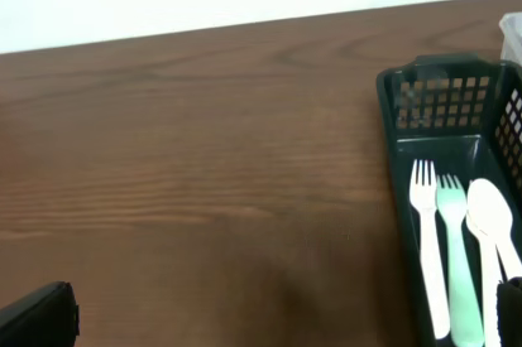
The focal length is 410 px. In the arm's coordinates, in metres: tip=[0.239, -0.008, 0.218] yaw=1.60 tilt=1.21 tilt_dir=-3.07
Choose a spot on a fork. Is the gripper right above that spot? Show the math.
Fork: pixel (451, 198)
Where the gripper would land: below the picture
Error right in the picture: about 0.115 m
Error up in the picture: about 0.179 m
Picture right, in the arm's axes = (cos(yaw), sin(yaw)) = (cos(1.60), sin(1.60)) = (-0.029, 1.000)
Picture up, in the arm's axes = (-sin(yaw), cos(yaw)) = (-1.000, -0.029)
Move = error right * picture right + error up * picture up = 0.115 * (-0.029, 1.000) + 0.179 * (-1.000, -0.029) = (-0.182, 0.110) m
Target = tip + move = (0.239, -0.008) + (-0.182, 0.110) = (0.057, 0.102) m
Length of the move = sqrt((-0.182)^2 + 0.110^2) = 0.213 m
Lined up (within 0.02 m)? 0.213 >= 0.02, so no
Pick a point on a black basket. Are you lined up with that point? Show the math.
Black basket: pixel (468, 120)
Where the gripper would land: below the picture
Error right in the picture: about 0.149 m
Error up in the picture: about 0.262 m
Picture right, in the arm's axes = (cos(yaw), sin(yaw)) = (cos(1.60), sin(1.60)) = (-0.029, 1.000)
Picture up, in the arm's axes = (-sin(yaw), cos(yaw)) = (-1.000, -0.029)
Move = error right * picture right + error up * picture up = 0.149 * (-0.029, 1.000) + 0.262 * (-1.000, -0.029) = (-0.266, 0.141) m
Target = tip + move = (0.239, -0.008) + (-0.266, 0.141) = (-0.027, 0.133) m
Length of the move = sqrt((-0.266)^2 + 0.141^2) = 0.301 m
Lined up (within 0.02 m)? 0.301 >= 0.02, so no
